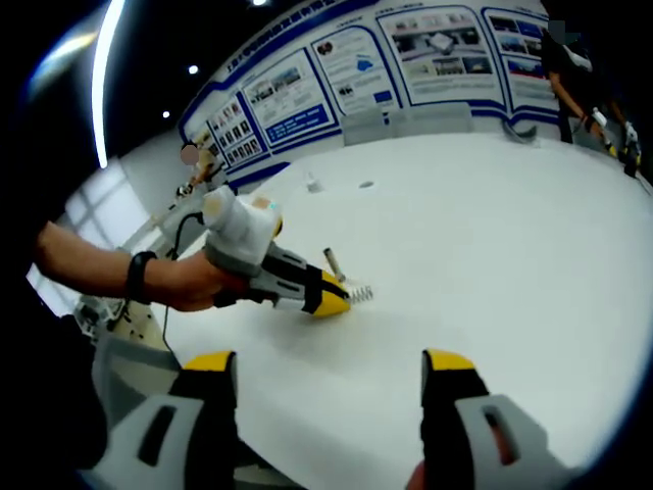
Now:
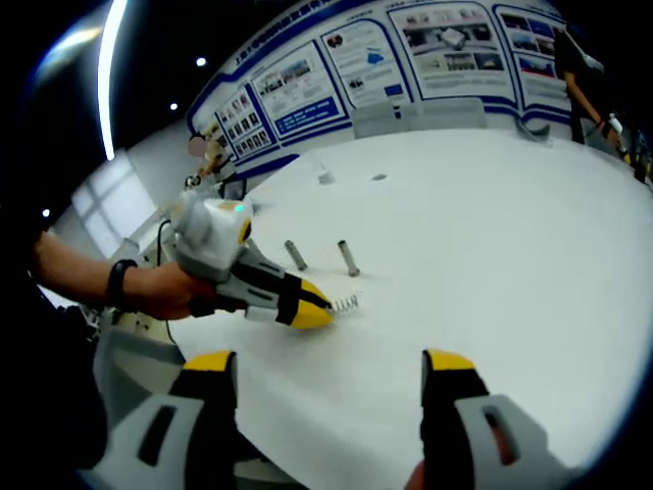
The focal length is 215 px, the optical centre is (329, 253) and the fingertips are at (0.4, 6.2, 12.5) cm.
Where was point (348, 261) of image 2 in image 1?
[334, 268]
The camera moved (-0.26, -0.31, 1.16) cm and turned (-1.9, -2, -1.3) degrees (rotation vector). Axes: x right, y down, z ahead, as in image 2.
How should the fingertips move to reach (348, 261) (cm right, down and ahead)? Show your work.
Match in image 1: (334, 268)
Lens distortion: small
With the camera's turn undone = (334, 268) rotated by (1.9, 2, 1.3) degrees = (341, 261)
Parallax in x = 341 - 348 = -7 px, too small to triangulate
Estimated depth ≈ 28.7 cm
Right of the camera = (x - centre x) · depth / focal length = (348 - 329) · 28.7 / 215 = 2.5 cm
Down from the camera = (y - centre y) · depth / focal length = (261 - 253) · 28.7 / 215 = 1.1 cm
From the fingertips = (right, down, depth) - fingertips = (2.5, 1.1, 28.7) - (0.4, 6.2, 12.5) = (2.1, -5.1, 16.2) cm
Between the fingers? no
